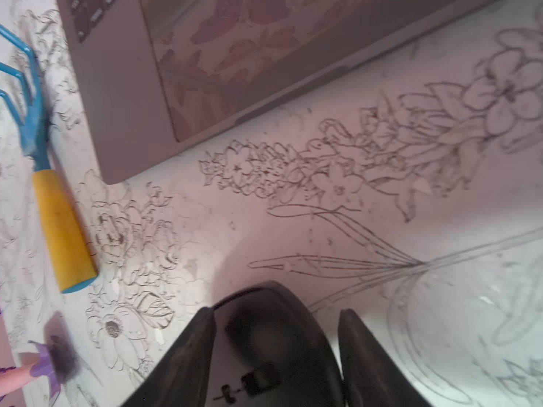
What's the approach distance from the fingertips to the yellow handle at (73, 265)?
about 0.090m
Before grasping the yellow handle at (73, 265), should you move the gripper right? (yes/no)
no
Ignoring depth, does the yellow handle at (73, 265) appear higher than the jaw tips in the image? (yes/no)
yes
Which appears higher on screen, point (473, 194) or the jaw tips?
point (473, 194)
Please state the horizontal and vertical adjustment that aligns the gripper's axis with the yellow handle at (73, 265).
left 0.168m, down 0.061m
